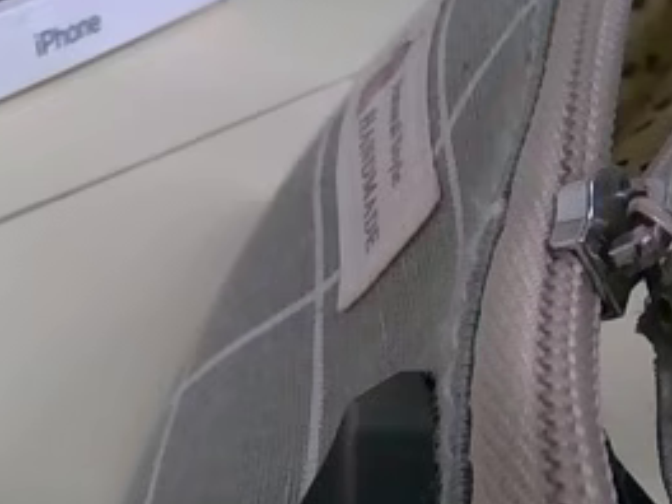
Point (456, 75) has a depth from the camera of 14.2 cm.
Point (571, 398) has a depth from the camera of 7.0 cm.
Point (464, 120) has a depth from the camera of 13.1 cm.
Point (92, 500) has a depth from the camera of 17.9 cm.
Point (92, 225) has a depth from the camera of 26.1 cm.
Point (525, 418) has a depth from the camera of 6.8 cm.
